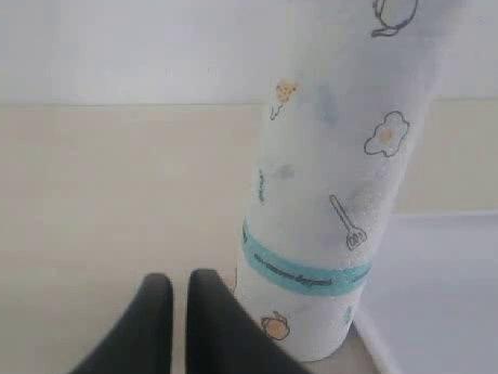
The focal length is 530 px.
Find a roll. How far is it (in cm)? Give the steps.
Position in the image: (328, 183)
Endpoints: (267, 116), (406, 164)
Apparent size = sqrt((406 - 267)^2 + (164 - 116)^2) = 147 px
Physical size: about 7.4 cm
Depth = focal length * physical size / apparent size = 530 * 7.4 / 147 = 26.7 cm
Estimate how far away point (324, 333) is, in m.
0.334
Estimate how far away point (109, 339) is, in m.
0.083
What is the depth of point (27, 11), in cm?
60.2
